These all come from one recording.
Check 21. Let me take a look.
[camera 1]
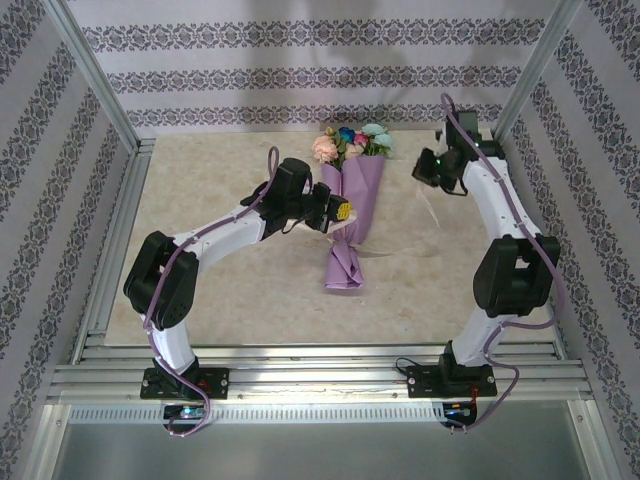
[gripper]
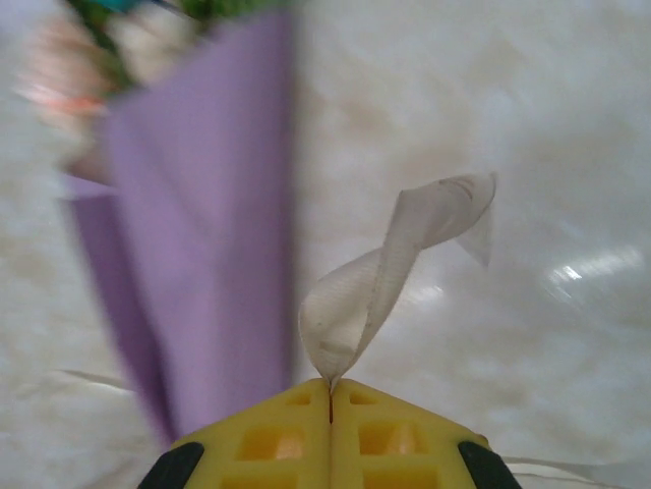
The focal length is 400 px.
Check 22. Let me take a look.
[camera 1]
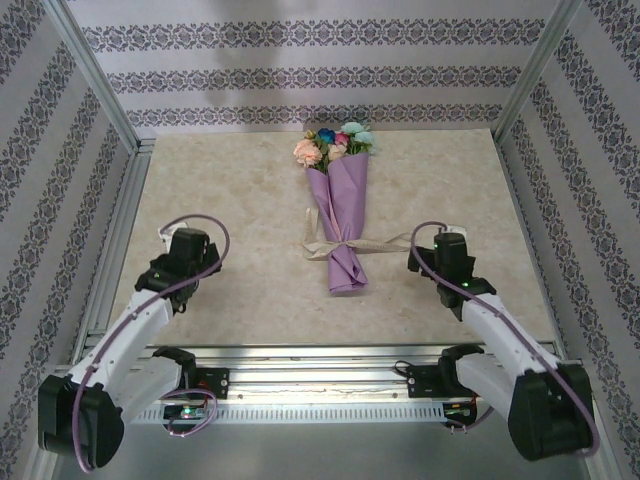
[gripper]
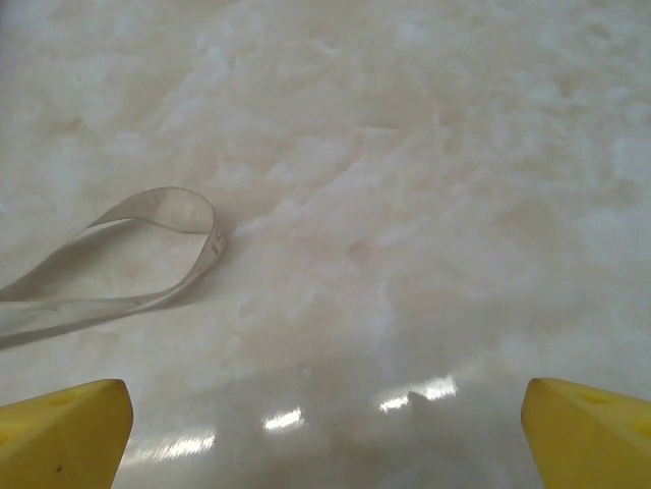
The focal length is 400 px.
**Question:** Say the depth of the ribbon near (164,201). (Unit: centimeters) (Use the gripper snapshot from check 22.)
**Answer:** 19.6 cm

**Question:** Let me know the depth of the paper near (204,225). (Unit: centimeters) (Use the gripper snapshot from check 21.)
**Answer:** 26.7 cm

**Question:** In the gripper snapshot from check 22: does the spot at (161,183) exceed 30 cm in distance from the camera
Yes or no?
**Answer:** No

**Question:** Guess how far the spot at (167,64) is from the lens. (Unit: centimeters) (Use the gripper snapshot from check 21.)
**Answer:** 28.8 cm

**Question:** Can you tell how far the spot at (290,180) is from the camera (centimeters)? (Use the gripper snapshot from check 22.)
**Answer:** 19.9 cm

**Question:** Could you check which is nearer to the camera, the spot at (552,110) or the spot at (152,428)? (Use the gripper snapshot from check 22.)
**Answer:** The spot at (152,428)

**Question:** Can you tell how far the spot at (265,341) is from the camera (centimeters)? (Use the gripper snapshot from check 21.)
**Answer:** 28.1 cm

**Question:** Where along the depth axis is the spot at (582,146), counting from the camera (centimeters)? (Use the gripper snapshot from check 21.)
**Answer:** 22.2 cm

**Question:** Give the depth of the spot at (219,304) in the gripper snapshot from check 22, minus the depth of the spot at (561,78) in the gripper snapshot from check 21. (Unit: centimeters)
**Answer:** -4.7 cm

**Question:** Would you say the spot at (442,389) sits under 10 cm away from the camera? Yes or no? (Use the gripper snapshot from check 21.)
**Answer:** No

